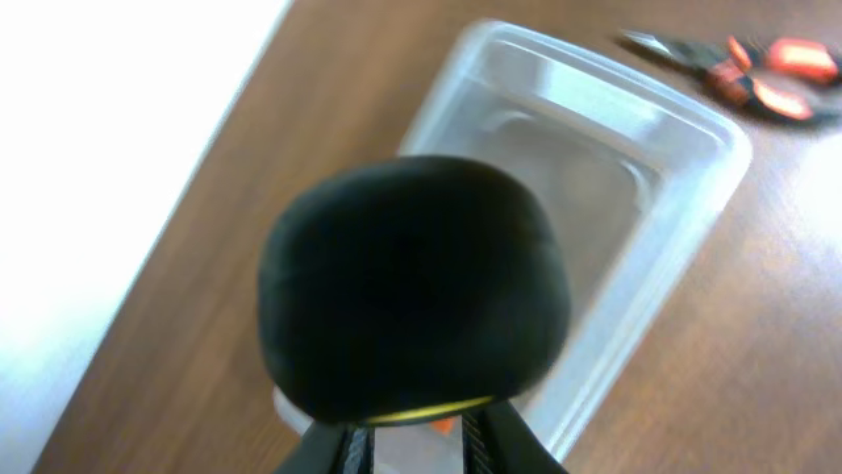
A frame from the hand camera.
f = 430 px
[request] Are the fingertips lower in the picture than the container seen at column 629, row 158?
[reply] Yes.
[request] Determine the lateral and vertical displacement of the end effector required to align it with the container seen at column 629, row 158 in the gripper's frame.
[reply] The gripper should go 17.3cm right and 2.4cm down.
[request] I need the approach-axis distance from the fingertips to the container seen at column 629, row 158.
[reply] 27.7cm more.
